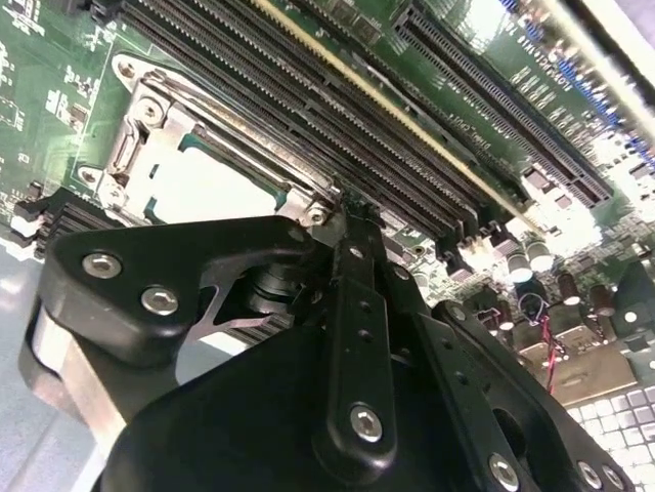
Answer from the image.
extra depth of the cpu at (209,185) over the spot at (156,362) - 3.2 inches
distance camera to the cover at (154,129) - 5.5 inches
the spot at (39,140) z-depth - 6.2 inches
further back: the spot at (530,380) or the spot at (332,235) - The spot at (332,235)
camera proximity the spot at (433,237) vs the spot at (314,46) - The spot at (314,46)
